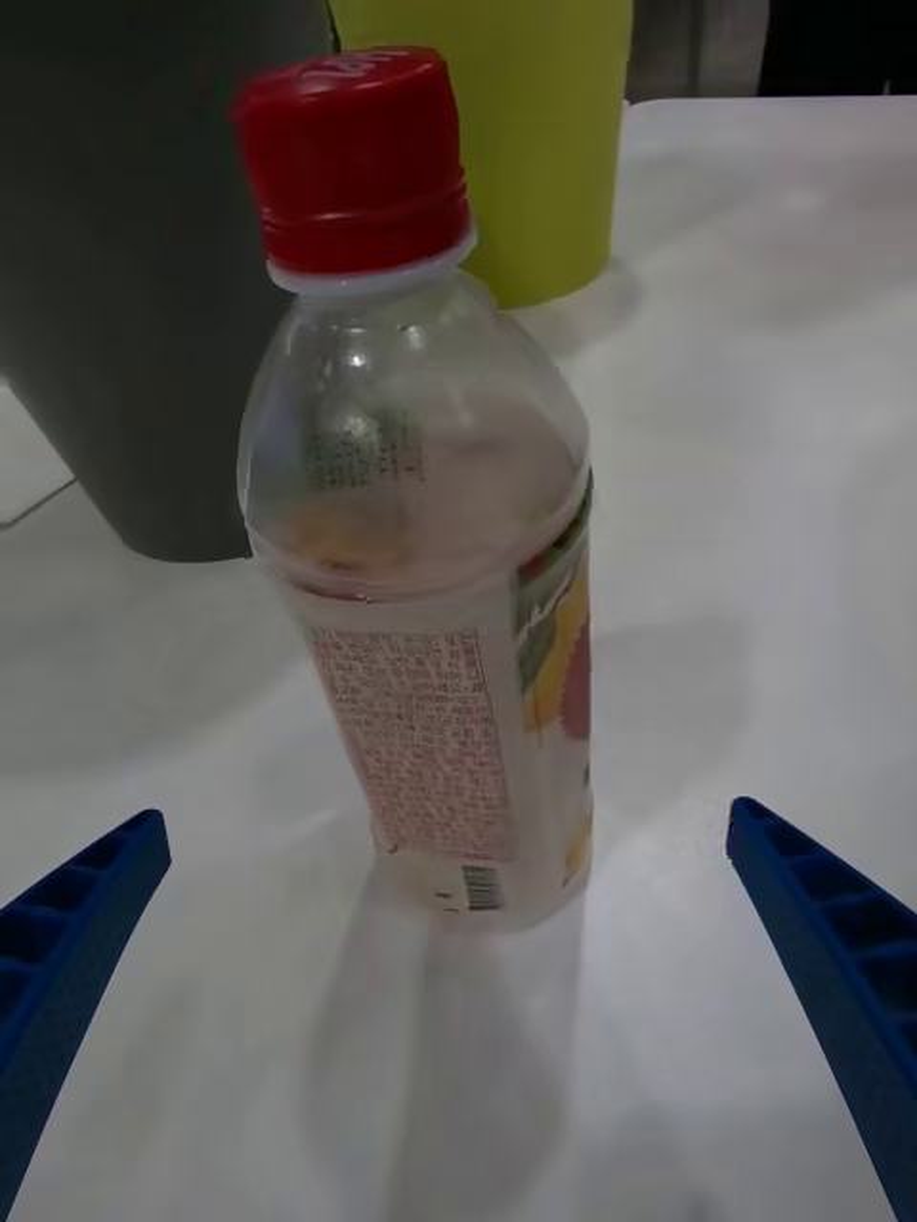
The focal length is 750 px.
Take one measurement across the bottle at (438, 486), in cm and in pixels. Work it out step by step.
True size ≈ 6.3 cm
Edges: (239, 488), (589, 485)
Size in the image = √((589 - 239)² + (488 - 485)²) = 350 px
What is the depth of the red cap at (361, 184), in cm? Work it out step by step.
True size ≈ 2.9 cm
Edges: (333, 56), (381, 270)
Size in the image = √((381 - 333)² + (270 - 56)²) = 219 px
Depth = focal length × true size / size in the image = 750 × 2.9 / 219 = 9.9 cm
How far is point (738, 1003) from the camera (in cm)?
20.3
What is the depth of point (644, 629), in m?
0.301
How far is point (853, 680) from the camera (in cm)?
27.0
